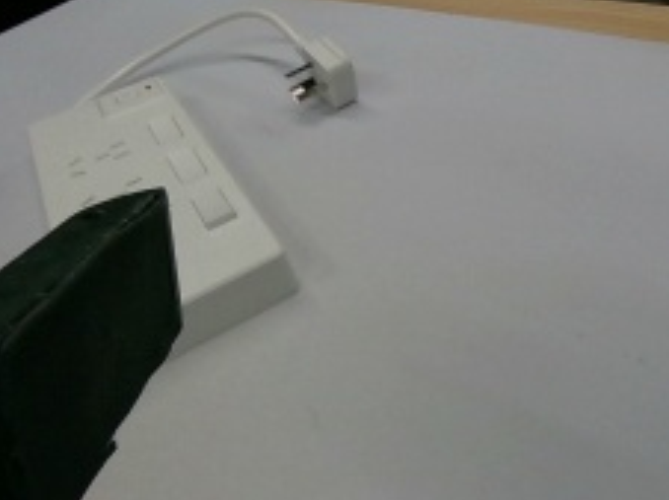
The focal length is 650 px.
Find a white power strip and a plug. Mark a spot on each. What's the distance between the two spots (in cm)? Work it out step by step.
White power strip: at (122, 146), depth ≈ 35.1 cm
Plug: at (324, 78), depth ≈ 38.1 cm
Gap across the image ≈ 11.4 cm
Depth gap = 38.1 - 35.1 = 3.0 cm
Distance = sqrt(gap across the image^2 + depth gap^2) = sqrt(11.4^2 + 3.0^2) = 11.8 cm
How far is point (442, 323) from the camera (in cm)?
25.3
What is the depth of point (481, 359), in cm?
23.7
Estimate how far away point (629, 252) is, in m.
0.27
